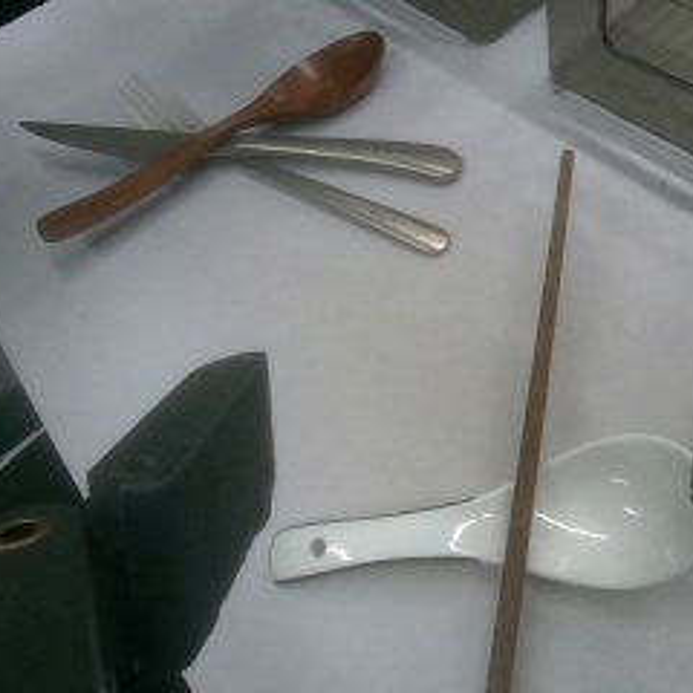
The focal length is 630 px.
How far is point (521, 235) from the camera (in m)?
0.250
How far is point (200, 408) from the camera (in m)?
0.078
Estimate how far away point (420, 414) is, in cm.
22.1
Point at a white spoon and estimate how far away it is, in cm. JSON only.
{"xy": [619, 535], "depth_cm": 17.8}
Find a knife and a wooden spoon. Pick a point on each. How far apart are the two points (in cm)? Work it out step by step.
Knife: at (428, 163), depth ≈ 27.3 cm
Wooden spoon: at (321, 85), depth ≈ 29.7 cm
Offset across the image ≈ 6.7 cm
Depth offset = 29.7 − 27.3 = 2.4 cm
Straight-line distance = √(offset across the image² + depth offset²) = √(6.7² + 2.4²) = 7.1 cm
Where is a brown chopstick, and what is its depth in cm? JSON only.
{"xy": [544, 347], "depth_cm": 22.1}
